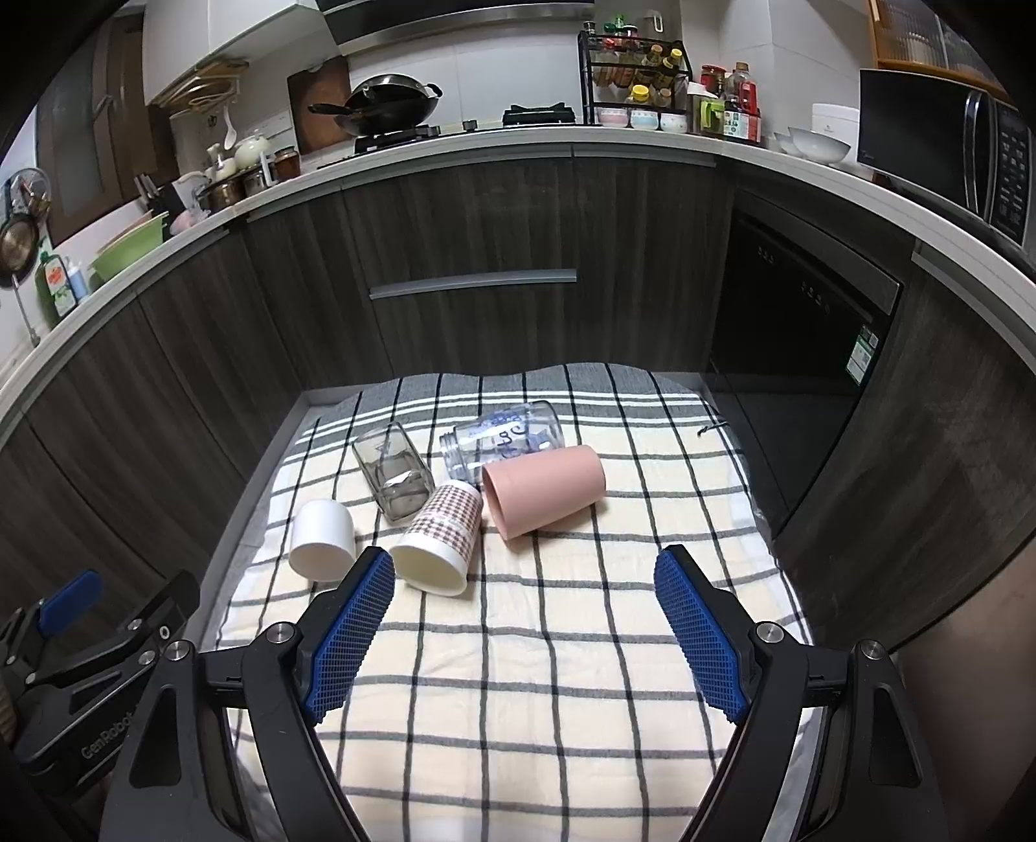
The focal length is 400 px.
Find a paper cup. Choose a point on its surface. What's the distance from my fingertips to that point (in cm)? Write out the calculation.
Where the fingertips would meet: at (528, 555), depth: about 12.9 cm
Paper cup: at (441, 541), depth: about 31.9 cm
Ahead = object depth - fingertip depth = 31.9 - 12.9 = 19.0 cm
Right of the fingertips: about -7.0 cm
Down from the fingertips: about 4.3 cm
Total distance = sqrt(ahead^2 + right^2 + down^2) = sqrt(19.0^2 + (-7.0)^2 + 4.3^2) = 20.7 cm
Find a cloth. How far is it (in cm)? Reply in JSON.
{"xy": [551, 681], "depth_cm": 28.5}
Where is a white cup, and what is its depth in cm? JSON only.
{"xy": [322, 539], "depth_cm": 32.2}
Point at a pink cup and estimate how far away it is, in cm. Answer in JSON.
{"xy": [546, 491], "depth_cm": 35.8}
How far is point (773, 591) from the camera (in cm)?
31.3
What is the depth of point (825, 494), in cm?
54.8
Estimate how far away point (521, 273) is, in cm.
100.6
